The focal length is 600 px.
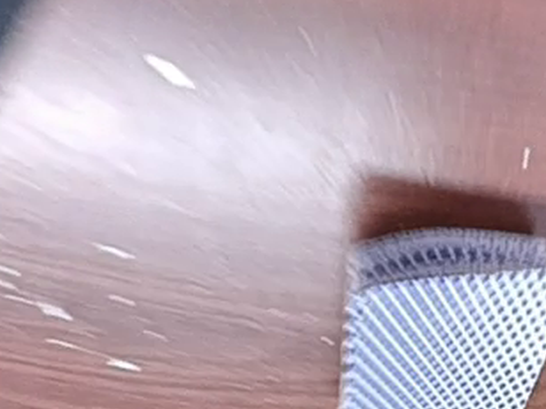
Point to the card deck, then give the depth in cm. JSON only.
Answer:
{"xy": [451, 347], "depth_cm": 16.2}

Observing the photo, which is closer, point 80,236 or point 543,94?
point 543,94

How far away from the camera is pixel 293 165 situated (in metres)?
0.17

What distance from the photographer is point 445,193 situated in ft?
0.55

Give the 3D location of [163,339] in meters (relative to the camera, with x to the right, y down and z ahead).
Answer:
(-0.039, 0.048, 0.209)

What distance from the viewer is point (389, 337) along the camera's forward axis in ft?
0.51

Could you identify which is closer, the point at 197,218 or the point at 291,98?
the point at 291,98

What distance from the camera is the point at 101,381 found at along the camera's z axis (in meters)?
0.23

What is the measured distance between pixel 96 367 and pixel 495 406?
145 millimetres

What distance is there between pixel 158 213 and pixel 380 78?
0.254 ft

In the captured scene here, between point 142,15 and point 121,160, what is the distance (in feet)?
0.14

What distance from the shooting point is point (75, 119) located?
16.8cm

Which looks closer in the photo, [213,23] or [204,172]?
[213,23]

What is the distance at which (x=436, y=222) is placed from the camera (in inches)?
6.84

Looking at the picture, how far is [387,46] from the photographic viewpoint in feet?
0.48

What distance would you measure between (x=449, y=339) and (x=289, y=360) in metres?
0.07

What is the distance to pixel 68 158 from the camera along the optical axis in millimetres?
174

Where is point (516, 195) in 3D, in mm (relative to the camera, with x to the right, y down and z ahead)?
(71, -2, 167)
